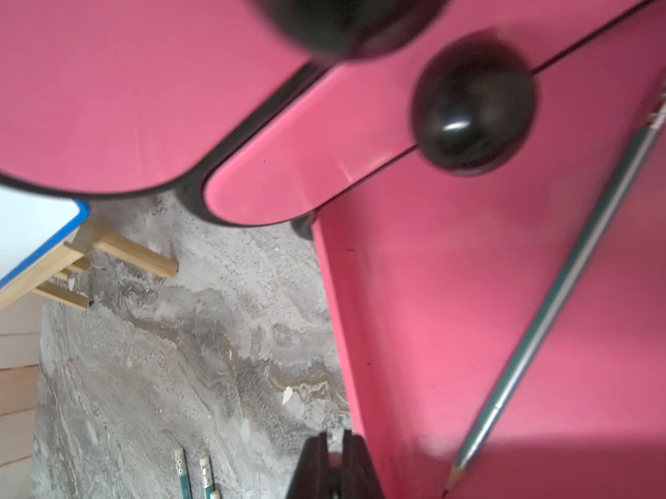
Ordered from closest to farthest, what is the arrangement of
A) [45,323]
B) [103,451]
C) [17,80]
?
1. [17,80]
2. [103,451]
3. [45,323]

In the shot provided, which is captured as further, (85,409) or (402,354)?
(85,409)

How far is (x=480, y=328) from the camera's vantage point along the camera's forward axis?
6.19 inches

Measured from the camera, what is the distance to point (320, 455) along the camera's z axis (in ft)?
0.266

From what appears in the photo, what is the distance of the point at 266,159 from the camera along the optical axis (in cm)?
10.6

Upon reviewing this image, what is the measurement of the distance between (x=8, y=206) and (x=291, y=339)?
21.5 centimetres

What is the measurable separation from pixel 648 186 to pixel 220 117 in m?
0.148

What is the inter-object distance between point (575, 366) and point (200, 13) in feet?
0.540

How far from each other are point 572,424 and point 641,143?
0.339 ft

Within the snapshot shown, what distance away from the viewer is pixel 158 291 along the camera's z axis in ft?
1.120

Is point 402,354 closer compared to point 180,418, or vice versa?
point 402,354

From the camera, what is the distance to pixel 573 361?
5.43 inches

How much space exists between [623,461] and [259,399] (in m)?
0.209

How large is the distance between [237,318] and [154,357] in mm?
124

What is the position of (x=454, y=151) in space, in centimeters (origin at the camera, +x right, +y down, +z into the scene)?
(3.0, -2.2, 8.5)

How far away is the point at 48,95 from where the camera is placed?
0.220ft

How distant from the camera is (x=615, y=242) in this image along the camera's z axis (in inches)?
5.14

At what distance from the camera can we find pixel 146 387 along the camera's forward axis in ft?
1.115

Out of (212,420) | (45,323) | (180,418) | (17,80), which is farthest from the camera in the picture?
(45,323)

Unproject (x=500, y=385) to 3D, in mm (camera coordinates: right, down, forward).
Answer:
(73, 55, 149)

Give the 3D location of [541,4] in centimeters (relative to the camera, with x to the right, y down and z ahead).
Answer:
(4.9, -5.3, 8.1)

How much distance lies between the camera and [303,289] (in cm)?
23.8

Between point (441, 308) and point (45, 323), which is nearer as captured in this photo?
point (441, 308)
